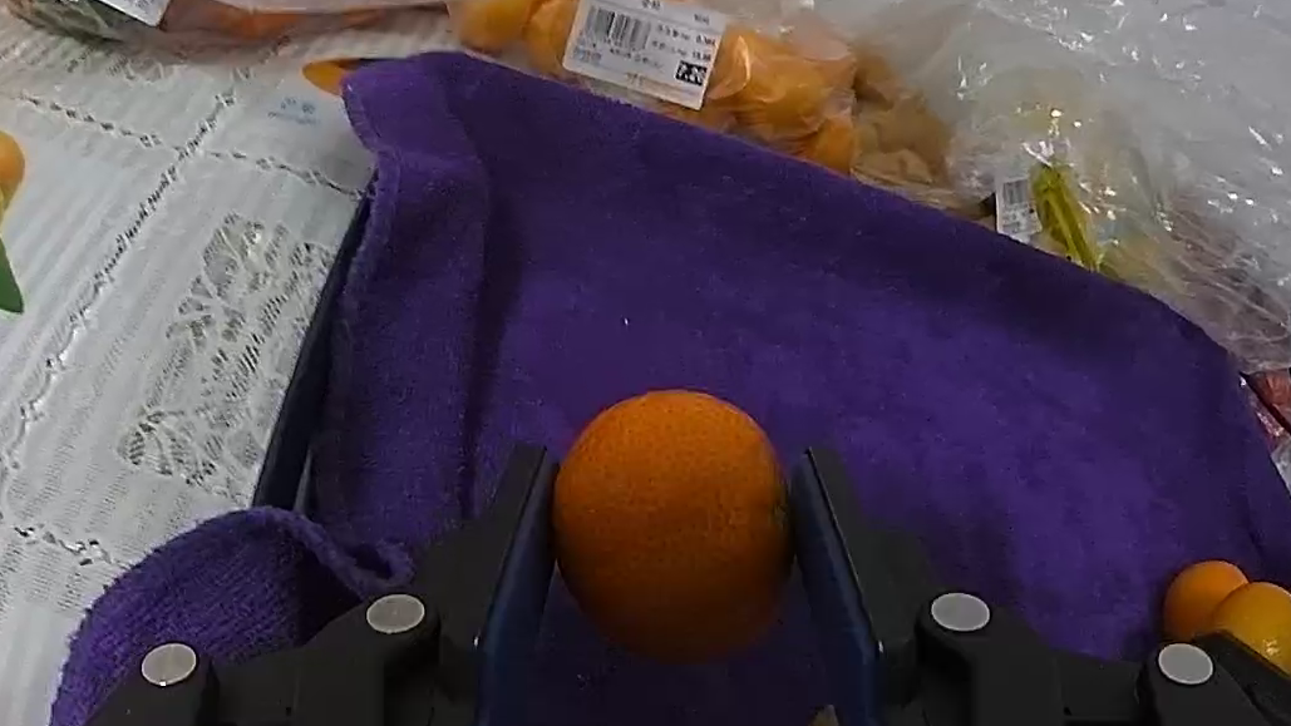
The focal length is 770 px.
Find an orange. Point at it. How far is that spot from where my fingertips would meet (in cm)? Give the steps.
Where the fingertips would meet: pixel (672, 473), depth: about 13.1 cm
Orange: pixel (670, 489), depth: about 10.3 cm
Ahead = object depth - fingertip depth = 10.3 - 13.1 = -2.8 cm
Right of the fingertips: about 0.0 cm
Down from the fingertips: about -0.5 cm
Straight-line distance = sqrt(ahead^2 + right^2 + down^2) = sqrt((-2.8)^2 + 0.0^2 + (-0.5)^2) = 2.8 cm
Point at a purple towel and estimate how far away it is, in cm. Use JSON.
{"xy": [565, 252], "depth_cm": 21.2}
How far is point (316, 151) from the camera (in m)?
0.207
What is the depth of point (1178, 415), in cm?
27.1
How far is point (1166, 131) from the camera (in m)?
0.250
